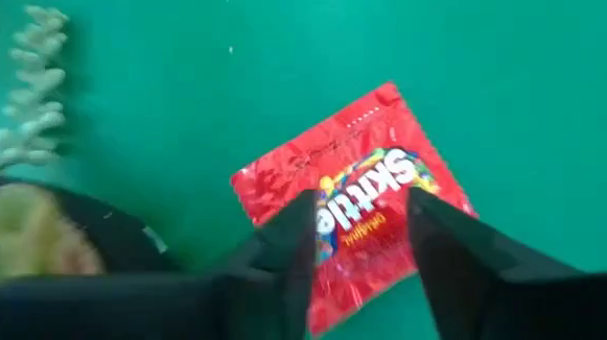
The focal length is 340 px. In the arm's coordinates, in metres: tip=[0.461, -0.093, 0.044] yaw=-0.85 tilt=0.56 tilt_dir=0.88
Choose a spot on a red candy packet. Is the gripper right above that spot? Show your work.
Red candy packet: at (350, 210)
Where the gripper would land: (360, 207)
Error right in the image ≈ -0.003 m
Error up in the image ≈ 0.000 m
Image right, in the arm's axes = (cos(yaw), sin(yaw)) = (cos(-0.85), sin(-0.85)) = (0.660, -0.751)
Image up, in the arm's axes = (-sin(yaw), cos(yaw)) = (0.751, 0.660)
Move = error right × image right + error up × image up = -0.003 × (0.660, -0.751) + 0.000 × (0.751, 0.660) = (-0.002, 0.002) m
Goal = tip + move = (0.461, -0.093) + (-0.002, 0.002) = (0.459, -0.091) m
Distance to move = √((-0.002)² + 0.002²) = 0.003 m
Lined up (within 0.02 m)? 0.003 < 0.02, so yes
